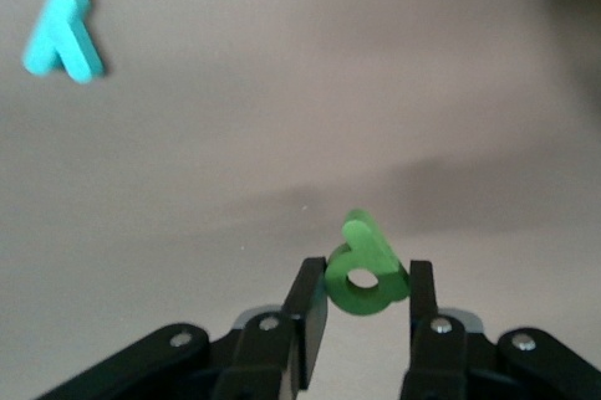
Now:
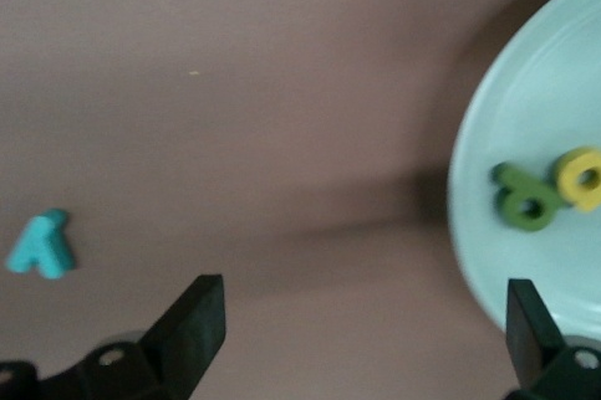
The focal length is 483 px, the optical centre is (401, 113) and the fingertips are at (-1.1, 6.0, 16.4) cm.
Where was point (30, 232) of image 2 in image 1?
[49, 15]
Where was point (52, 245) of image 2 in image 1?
[77, 37]
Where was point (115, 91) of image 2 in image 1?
out of view
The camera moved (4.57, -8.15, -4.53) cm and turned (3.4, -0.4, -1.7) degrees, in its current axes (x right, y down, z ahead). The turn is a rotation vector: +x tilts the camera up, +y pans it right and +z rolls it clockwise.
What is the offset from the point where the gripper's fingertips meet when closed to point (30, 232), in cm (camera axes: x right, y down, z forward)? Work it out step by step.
Same point in image 1: (49, 15)
Lens distortion: small
With the camera's turn undone = (49, 15) rotated by (-3.4, 0.4, 1.7) degrees = (60, 35)
Disparity in y = 35 − 232 = -197 px
Pixels from centre = 35 − 113 = -78 px
Depth = (focal length × move down − pixels from centre × move ahead) ÷ disparity = (483 × (-8.15) − (-78) × (-4.53)) ÷ (-197) = (-3936.45 − 353.34) ÷ (-197) = -4289.79 ÷ (-197) = 21.8 cm
Right of the camera ≈ -17.0 cm
Down from the camera ≈ 5.5 cm
Offset = (right, down, depth) − fingertips = (-17.0, 5.5, 21.8) − (-1.1, 6.0, 16.4) = (-15.9, -0.5, 5.4) cm
Between the fingers? no
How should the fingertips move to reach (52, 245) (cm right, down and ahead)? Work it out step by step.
Same point in image 1: (77, 37)
Lens distortion: small
With the camera's turn undone = (77, 37) rotated by (-3.4, 0.4, 1.7) degrees = (86, 57)
Disparity in y = 57 − 245 = -188 px
Pixels from centre = 57 − 113 = -56 px
Depth = (focal length × move down − pixels from centre × move ahead) ÷ disparity = (483 × (-8.15) − (-56) × (-4.53)) ÷ (-188) = (-3936.45 − 253.68) ÷ (-188) = -4190.13 ÷ (-188) = 22.3 cm
Right of the camera ≈ -16.3 cm
Down from the camera ≈ 6.2 cm
Offset = (right, down, depth) − fingertips = (-16.3, 6.2, 22.3) − (-1.1, 6.0, 16.4) = (-15.2, 0.2, 5.9) cm
Between the fingers? no
